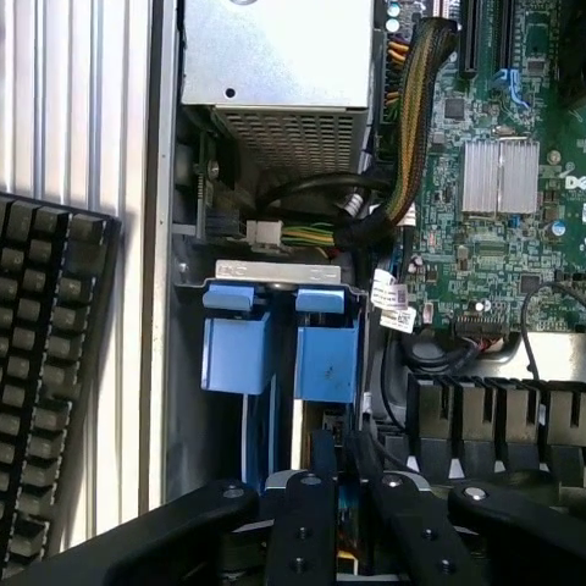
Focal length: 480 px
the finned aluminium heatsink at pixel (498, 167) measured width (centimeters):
4.4
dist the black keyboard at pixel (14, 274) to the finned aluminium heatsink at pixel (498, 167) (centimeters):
31.5
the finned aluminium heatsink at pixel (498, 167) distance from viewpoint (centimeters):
28.9
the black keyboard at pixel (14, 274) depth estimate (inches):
12.3
